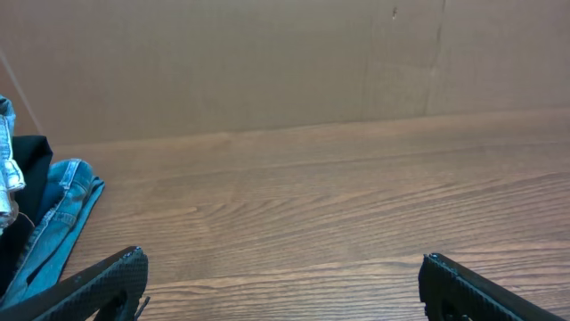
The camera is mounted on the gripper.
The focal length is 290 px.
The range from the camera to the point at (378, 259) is 30.7cm.
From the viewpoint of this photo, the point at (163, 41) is 52.3cm away.
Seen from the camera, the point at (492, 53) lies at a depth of 60.0cm.
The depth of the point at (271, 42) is 54.4cm.
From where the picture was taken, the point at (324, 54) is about 56.5cm away.
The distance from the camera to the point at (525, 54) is 60.8cm.
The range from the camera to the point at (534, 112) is 63.6cm.
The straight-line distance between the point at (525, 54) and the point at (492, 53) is 7.6cm.
